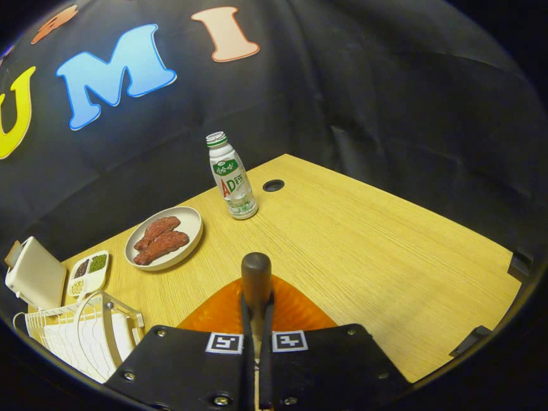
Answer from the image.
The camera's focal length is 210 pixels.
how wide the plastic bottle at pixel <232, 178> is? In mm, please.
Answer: 56 mm
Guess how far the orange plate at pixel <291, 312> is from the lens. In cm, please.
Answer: 9.3 cm
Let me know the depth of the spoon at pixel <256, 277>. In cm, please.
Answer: 9.4 cm
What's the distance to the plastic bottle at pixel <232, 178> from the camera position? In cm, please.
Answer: 36.2 cm
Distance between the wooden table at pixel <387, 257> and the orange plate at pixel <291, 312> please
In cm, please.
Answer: 20.5 cm
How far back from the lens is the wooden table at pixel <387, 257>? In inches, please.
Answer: 9.0 in
